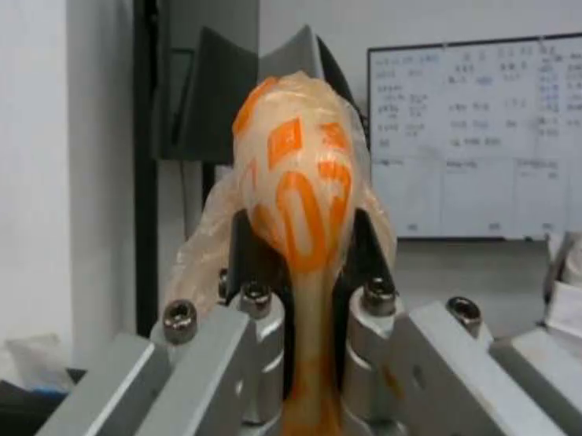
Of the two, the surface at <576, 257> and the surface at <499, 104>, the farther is the surface at <499, 104>.
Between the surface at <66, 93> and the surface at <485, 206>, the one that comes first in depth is the surface at <66, 93>.
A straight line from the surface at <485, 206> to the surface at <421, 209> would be 44cm long.
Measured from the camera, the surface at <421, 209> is 280cm away.
